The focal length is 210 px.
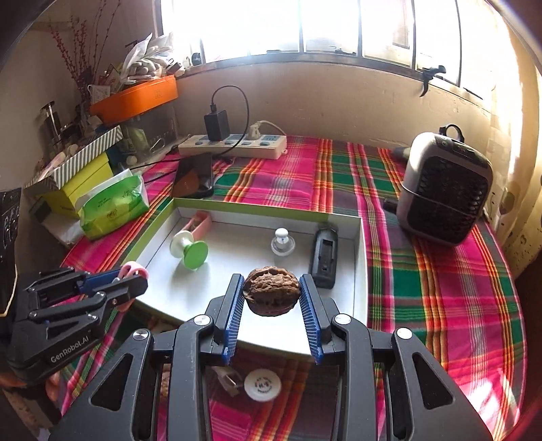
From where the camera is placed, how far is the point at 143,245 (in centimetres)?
21.5

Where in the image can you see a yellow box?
(80, 183)

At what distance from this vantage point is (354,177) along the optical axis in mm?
337

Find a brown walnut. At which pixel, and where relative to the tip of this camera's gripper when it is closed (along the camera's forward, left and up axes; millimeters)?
(271, 294), offset (-26, 0, 2)

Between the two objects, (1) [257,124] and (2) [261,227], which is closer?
(2) [261,227]

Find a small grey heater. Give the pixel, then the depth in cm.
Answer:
(444, 190), 17.0 cm

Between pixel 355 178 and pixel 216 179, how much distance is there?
0.793 feet

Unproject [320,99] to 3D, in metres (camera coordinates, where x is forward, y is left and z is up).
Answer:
(0.432, -0.126, 0.313)

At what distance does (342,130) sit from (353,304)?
44.6 cm

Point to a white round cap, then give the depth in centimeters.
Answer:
[263, 385], 11.9 centimeters

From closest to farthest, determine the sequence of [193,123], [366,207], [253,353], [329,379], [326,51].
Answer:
1. [329,379]
2. [253,353]
3. [366,207]
4. [326,51]
5. [193,123]

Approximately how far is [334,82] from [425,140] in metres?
0.340

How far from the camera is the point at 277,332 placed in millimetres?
166

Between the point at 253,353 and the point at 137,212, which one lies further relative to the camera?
the point at 137,212

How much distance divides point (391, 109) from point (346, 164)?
0.219 m

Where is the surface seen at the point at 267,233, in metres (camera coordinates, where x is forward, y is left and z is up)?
(0.249, 0.002, -0.007)

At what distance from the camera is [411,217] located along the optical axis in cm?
21.1

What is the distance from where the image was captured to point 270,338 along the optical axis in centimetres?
16.2

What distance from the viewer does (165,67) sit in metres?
0.383

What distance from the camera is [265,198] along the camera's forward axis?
0.301 metres

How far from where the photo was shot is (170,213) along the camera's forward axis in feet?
0.854
